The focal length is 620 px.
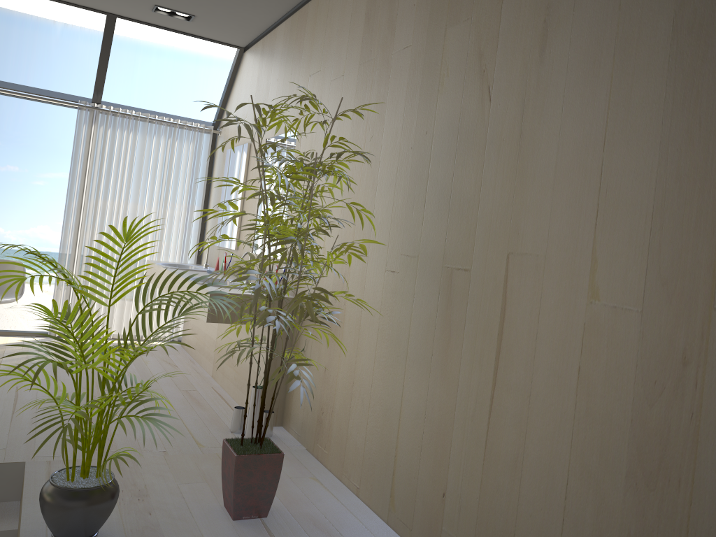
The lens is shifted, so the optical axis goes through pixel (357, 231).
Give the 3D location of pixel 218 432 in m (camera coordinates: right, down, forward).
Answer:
(-0.78, 1.13, 3.46)

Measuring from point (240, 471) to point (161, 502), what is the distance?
15.5 inches

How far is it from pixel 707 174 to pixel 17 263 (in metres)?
2.22

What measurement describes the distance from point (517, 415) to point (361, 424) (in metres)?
1.06

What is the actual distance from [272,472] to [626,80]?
191 centimetres

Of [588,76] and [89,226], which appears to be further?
[89,226]

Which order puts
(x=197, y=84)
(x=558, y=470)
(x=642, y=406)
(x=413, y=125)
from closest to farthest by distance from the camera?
(x=642, y=406) < (x=558, y=470) < (x=413, y=125) < (x=197, y=84)

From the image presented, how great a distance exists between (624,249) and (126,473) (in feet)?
7.54

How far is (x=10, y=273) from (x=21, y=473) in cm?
277

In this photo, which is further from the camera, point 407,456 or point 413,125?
point 413,125

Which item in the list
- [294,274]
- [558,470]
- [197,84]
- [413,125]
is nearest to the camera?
[558,470]

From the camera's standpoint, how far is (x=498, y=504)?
2.00 meters

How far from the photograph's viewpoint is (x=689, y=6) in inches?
62.8

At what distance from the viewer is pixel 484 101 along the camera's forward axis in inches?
91.4

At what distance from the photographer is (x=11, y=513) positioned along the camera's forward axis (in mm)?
2622

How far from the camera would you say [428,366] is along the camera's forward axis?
244 cm

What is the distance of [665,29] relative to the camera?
5.42 ft

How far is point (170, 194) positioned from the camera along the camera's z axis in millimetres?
5803

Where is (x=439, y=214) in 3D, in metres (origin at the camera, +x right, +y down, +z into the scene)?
(0.33, -0.07, 2.50)

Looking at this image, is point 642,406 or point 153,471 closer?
point 642,406

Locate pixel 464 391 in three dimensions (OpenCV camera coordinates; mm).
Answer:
(383, 577, 2223)

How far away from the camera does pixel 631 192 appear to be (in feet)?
5.54

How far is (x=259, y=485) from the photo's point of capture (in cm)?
245
